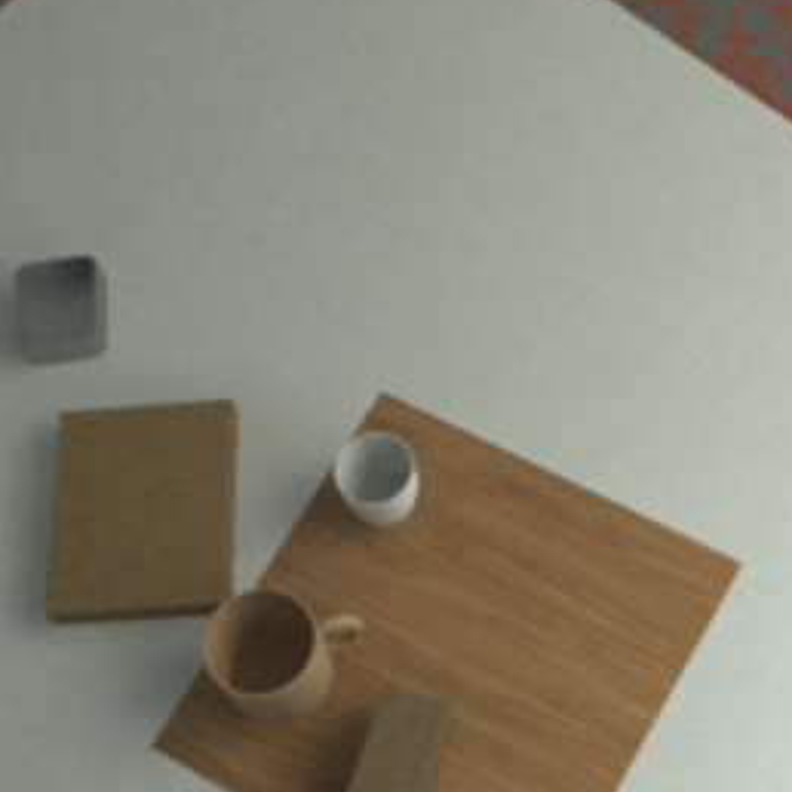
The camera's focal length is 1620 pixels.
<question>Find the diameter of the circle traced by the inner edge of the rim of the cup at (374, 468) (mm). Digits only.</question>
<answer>56</answer>
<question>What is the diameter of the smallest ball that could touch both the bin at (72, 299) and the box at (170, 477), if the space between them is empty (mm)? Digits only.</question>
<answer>58</answer>
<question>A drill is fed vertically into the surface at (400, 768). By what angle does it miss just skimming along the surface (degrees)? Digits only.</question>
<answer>90</answer>
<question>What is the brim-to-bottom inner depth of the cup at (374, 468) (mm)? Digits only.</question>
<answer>52</answer>
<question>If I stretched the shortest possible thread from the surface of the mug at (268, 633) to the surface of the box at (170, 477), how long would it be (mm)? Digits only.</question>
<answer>22</answer>
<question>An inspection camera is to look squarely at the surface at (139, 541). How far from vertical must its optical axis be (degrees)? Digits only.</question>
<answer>0</answer>
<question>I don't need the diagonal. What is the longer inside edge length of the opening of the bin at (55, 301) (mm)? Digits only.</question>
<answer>77</answer>
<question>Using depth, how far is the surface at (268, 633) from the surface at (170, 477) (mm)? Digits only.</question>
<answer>147</answer>
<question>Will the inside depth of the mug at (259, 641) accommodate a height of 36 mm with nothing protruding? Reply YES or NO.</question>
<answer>YES</answer>
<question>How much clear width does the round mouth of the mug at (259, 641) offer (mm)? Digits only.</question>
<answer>78</answer>
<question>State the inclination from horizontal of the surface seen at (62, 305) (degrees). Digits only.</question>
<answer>0</answer>
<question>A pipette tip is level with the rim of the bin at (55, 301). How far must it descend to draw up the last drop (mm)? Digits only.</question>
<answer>26</answer>
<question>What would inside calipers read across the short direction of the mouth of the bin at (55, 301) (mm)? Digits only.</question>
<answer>66</answer>
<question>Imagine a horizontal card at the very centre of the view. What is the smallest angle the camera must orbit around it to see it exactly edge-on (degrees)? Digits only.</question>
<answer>61</answer>
